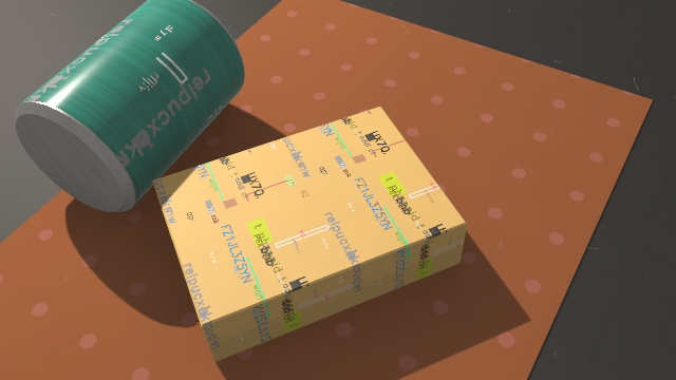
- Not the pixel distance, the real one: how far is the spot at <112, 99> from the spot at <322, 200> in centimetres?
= 11.3
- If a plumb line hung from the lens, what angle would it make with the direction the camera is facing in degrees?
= 41
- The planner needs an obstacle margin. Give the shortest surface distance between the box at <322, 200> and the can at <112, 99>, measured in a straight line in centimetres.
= 0.5
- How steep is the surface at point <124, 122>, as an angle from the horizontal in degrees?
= 49
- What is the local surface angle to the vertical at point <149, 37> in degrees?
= 77
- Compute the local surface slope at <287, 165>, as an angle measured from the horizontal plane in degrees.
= 0
